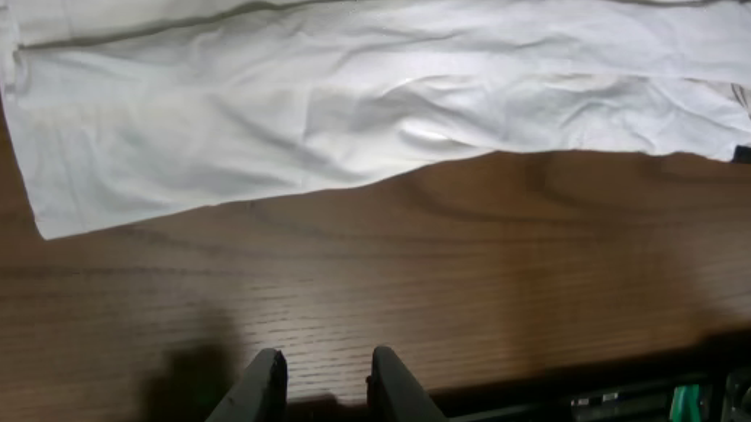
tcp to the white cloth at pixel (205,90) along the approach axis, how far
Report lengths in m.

0.188

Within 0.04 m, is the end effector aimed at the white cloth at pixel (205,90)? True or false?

False

